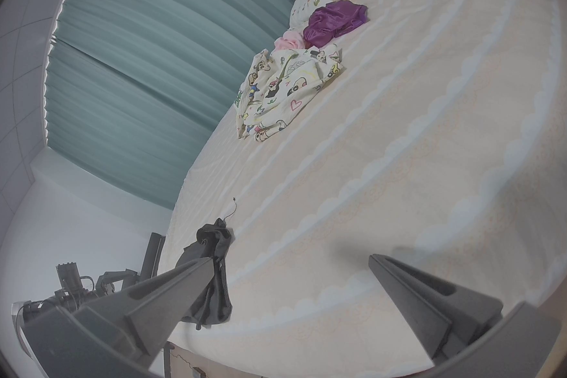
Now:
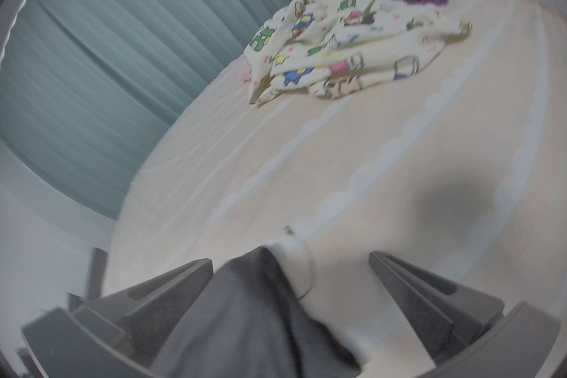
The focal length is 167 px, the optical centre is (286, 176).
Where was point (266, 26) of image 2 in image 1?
[240, 90]
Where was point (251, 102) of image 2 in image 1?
[239, 137]
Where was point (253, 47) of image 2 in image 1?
[236, 104]
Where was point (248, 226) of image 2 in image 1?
[228, 198]
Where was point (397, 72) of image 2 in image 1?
[279, 127]
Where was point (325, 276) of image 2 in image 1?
[237, 212]
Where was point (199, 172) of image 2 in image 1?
[220, 174]
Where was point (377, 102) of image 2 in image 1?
[268, 146]
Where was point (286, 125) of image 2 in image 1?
[246, 154]
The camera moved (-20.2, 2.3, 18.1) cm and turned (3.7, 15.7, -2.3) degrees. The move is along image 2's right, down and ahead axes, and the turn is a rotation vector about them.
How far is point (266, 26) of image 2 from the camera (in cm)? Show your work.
In image 1: (240, 90)
Lens distortion: too large to triangulate
Depth ≈ 21.9 cm
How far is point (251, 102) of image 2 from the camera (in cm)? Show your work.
In image 1: (239, 137)
Lens distortion: small
Without the rotation = (239, 137) rotated by (-3.7, -15.7, 2.3) degrees = (187, 141)
Shift in x = 187 - 251 = -64 px
Pixels from centre = 187 - 286 = -99 px
Depth = (focal length * move right - pixels from centre * move ahead) / shift = (167 * (-20.2) - (-99) * 18.1) / (-64) = (-3373.4 - (-1791.9)) / (-64) = -1581.5 / (-64) = 24.7 cm
